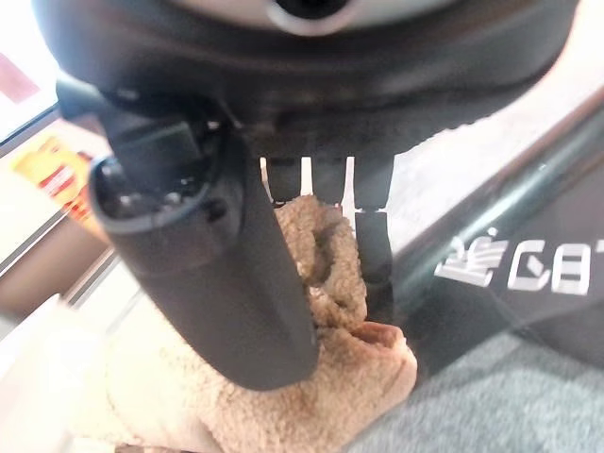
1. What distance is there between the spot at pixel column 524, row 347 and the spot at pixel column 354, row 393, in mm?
68 mm.
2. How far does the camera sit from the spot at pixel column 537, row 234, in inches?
4.7 in.
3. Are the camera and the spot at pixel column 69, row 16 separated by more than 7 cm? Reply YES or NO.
NO.
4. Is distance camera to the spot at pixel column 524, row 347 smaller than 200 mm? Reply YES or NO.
YES.
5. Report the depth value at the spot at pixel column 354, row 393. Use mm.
90 mm.
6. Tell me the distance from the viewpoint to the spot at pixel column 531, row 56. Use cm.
4.5 cm.
